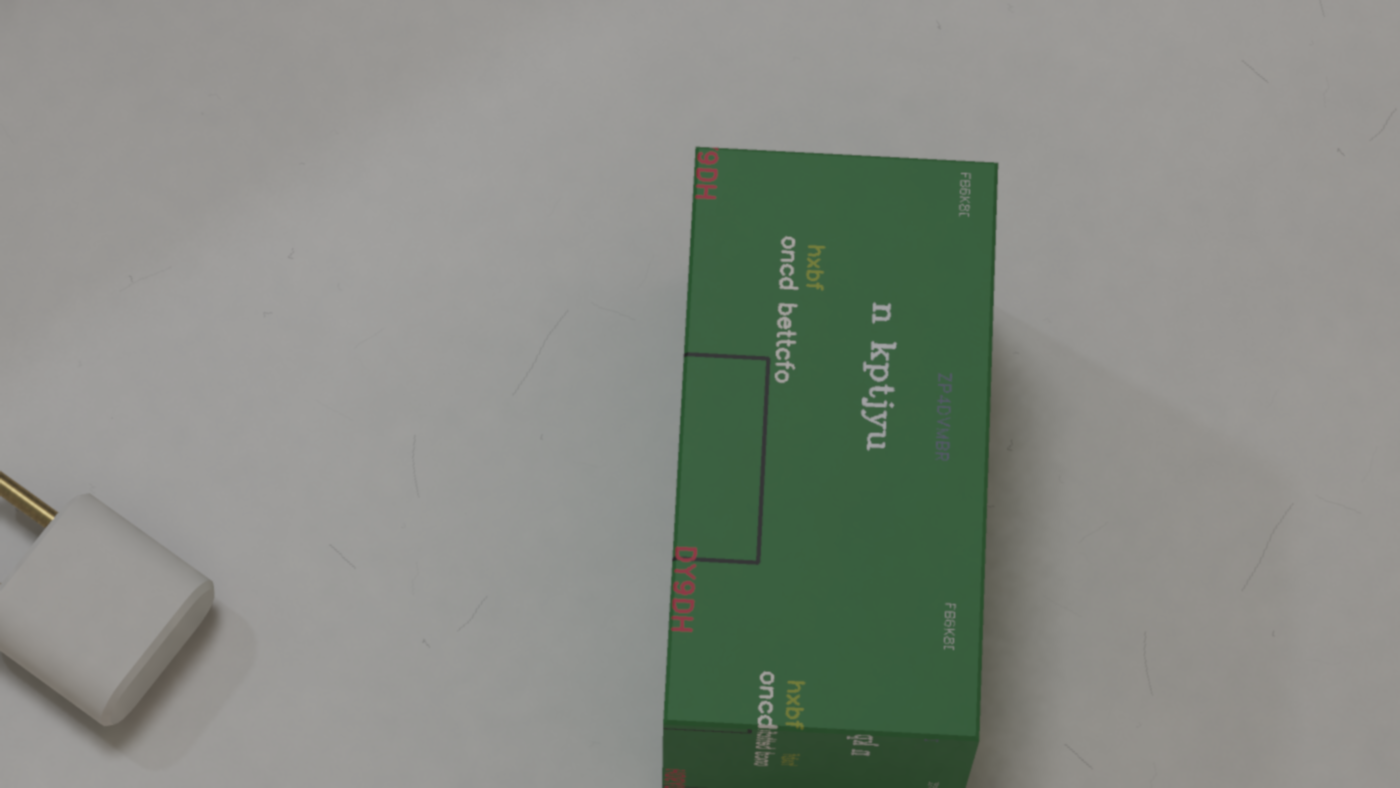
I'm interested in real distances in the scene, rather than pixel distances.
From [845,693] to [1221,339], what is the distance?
5.95 inches

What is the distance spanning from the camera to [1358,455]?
942 millimetres

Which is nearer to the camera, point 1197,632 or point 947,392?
point 947,392

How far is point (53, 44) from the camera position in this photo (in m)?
0.969

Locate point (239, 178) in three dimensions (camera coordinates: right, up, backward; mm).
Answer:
(-99, 47, -959)

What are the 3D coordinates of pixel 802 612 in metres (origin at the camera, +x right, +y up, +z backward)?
(0.020, -0.042, -0.850)

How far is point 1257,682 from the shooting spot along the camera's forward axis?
926 millimetres

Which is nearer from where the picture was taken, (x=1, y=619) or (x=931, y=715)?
(x=931, y=715)

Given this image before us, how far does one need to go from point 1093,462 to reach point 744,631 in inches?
4.84

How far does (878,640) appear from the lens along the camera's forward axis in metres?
0.848

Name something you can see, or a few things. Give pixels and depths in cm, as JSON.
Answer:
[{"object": "box", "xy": [831, 473], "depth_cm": 85.9}]

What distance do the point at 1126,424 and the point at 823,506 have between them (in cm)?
11.1

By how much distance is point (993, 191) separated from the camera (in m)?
0.878

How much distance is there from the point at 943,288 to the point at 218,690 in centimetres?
17.7

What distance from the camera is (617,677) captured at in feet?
3.035

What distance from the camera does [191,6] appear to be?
0.972m

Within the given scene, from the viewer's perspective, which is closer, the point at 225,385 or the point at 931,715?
the point at 931,715

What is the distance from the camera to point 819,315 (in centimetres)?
86.9
